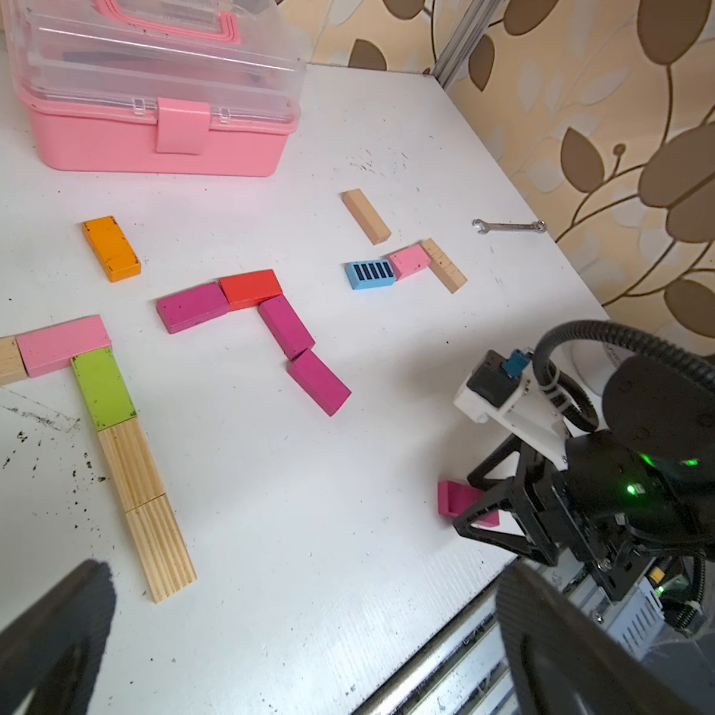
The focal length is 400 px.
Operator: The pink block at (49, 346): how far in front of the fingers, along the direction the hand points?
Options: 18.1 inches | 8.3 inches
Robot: 8.3 inches
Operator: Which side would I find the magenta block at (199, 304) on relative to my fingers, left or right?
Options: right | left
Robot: left
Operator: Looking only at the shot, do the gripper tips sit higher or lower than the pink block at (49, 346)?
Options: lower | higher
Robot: lower
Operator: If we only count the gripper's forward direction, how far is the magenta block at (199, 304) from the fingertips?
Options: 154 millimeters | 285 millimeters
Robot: 285 millimeters
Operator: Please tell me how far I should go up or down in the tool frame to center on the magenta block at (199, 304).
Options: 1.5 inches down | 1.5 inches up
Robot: 1.5 inches down
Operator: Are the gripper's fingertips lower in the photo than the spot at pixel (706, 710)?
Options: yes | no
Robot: no
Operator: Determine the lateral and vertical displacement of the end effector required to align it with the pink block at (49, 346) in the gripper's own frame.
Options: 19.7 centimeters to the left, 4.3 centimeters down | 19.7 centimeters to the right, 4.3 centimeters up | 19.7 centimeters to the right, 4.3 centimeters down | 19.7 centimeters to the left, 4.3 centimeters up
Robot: 19.7 centimeters to the left, 4.3 centimeters down
